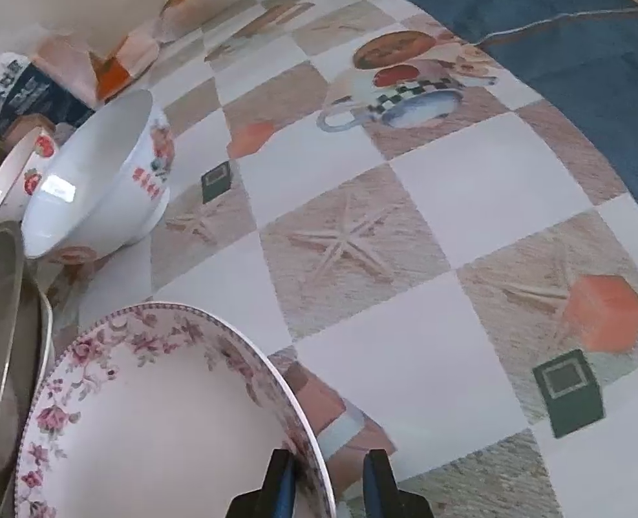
Q: Distance of the surface at (270, 420) relative to the surface at (56, 487)? In cm, please. Use a full sentence.
A: The real-world distance between the surface at (56, 487) and the surface at (270, 420) is approximately 13.5 cm.
Q: How far from the surface at (327, 384) is the surface at (622, 436)? In cm, please. Use a full sentence.
A: The surface at (327, 384) lies at a distance from the surface at (622, 436) of about 10.6 cm.
Q: distance camera the surface at (270, 420)
In cm, please. Tell me briefly.
A: The camera depth at the surface at (270, 420) is 12.5 cm.
Q: Depth of the surface at (224, 238) from the viewer? In cm, please. Use a full sentence.
A: The z-distance from the camera to the surface at (224, 238) is 19.3 cm.
Q: what depth is the surface at (56, 487) at
In cm, please. Use a full sentence.
A: In camera coordinates, the surface at (56, 487) has a depth of 14.6 cm.
Q: please estimate depth for the surface at (327, 384)
In cm, please. Use a full sentence.
A: Relative to the camera, the surface at (327, 384) sits at a depth of 13.7 cm.
